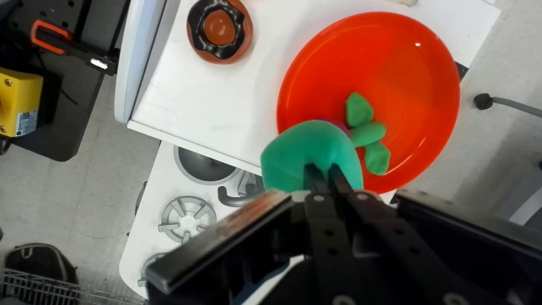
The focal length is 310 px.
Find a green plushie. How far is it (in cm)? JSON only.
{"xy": [360, 112], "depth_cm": 30.9}
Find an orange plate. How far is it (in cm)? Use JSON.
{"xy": [377, 55], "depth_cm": 30.5}
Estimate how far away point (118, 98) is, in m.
0.277
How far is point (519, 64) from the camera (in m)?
1.170
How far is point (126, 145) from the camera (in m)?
1.139
